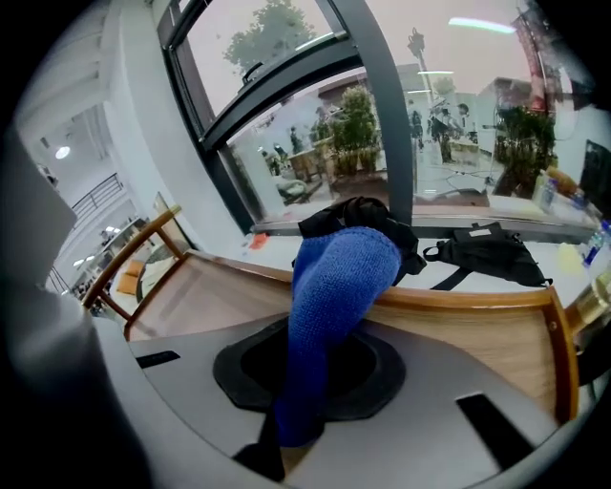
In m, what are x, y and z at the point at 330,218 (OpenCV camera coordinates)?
(0.060, -0.084, 0.473)

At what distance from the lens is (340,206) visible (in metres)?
0.479

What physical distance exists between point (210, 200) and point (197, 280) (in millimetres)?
713

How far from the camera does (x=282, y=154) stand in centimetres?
59.5

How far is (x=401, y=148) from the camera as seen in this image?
0.304 meters

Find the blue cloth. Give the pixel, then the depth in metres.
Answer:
(339, 276), 0.068 metres

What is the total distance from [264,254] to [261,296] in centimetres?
61.8

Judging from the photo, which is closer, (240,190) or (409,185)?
(409,185)

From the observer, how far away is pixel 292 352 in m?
0.073

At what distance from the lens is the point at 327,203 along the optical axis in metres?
0.675

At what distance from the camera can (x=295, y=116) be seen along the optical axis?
44.3cm

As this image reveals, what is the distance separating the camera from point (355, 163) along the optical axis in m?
0.488

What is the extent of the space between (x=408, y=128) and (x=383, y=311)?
0.420m

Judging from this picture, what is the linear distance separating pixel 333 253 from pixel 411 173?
1.367 feet

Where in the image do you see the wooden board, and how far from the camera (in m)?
[210, 295], 0.174 m

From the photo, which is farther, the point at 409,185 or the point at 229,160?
the point at 229,160

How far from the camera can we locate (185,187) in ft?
1.953

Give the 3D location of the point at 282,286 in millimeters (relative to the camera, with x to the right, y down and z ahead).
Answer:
(-33, 45, 149)

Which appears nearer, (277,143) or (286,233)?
(277,143)
